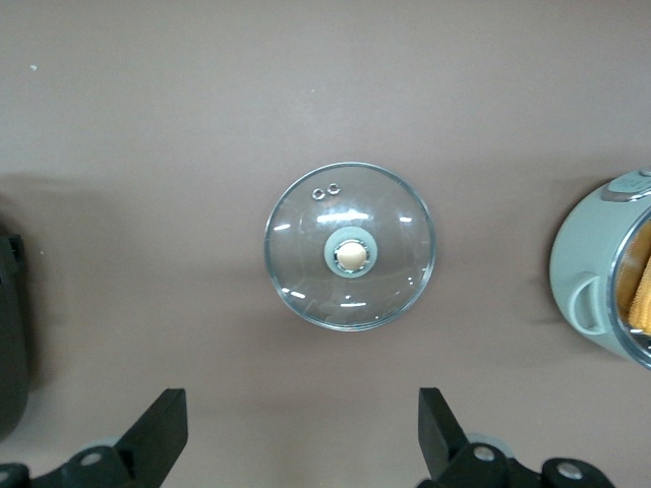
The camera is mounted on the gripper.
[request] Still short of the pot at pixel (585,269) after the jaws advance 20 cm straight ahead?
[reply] yep
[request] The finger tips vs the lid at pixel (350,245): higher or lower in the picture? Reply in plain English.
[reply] In the picture, the finger tips appear lower than the lid at pixel (350,245).
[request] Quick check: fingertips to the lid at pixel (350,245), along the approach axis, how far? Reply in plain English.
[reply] The forward offset of the lid at pixel (350,245) from the gripper's fingertips along the tool axis is 375 mm.
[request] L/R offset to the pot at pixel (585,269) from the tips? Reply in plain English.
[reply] The horizontal offset in the image from the tool tip to the pot at pixel (585,269) is 316 mm right.
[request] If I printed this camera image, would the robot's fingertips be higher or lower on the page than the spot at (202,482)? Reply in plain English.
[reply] The robot's fingertips are higher in the camera image.
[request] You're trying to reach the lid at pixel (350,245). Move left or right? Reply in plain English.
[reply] The lid at pixel (350,245) lies to the gripper's right.
